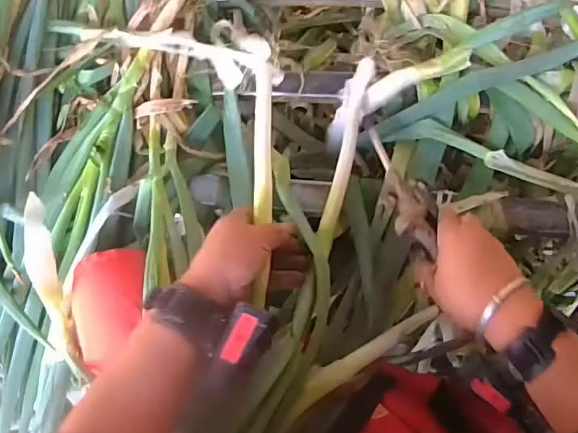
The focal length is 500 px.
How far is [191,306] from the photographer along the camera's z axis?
37.5cm

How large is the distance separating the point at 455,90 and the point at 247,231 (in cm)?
33.3

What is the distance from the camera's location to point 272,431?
1.310 ft

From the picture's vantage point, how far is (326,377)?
443 millimetres

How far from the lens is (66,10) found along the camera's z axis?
665 mm

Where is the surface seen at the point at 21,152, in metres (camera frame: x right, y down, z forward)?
(-0.334, -0.080, 0.558)

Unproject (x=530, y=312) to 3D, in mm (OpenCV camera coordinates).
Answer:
(194, 76, 359)

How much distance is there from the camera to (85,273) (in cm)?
47.1

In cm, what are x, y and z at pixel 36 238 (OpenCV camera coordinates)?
(-23.3, 2.1, 41.9)

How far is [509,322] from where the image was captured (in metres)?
0.363

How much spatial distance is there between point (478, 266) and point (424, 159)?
7.85 inches

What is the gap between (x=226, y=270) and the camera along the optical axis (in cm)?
39.2

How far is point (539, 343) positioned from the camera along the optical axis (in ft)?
1.127

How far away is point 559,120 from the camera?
57.0 centimetres
